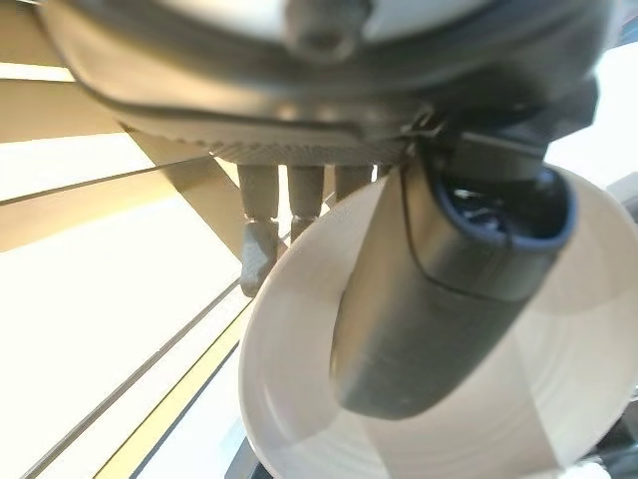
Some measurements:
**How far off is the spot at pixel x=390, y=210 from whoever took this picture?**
6.7 cm

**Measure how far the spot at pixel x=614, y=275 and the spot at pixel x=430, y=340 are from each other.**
10.4 cm

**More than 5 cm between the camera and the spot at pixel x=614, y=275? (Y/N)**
Y

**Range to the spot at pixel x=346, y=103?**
5.1 cm

